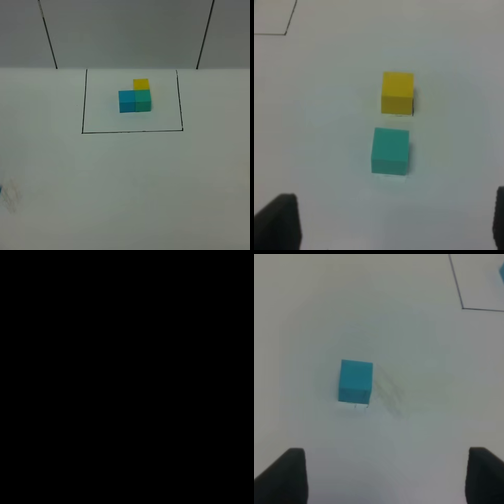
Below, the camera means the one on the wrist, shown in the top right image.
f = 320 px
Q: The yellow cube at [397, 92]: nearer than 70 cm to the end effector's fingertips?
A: yep
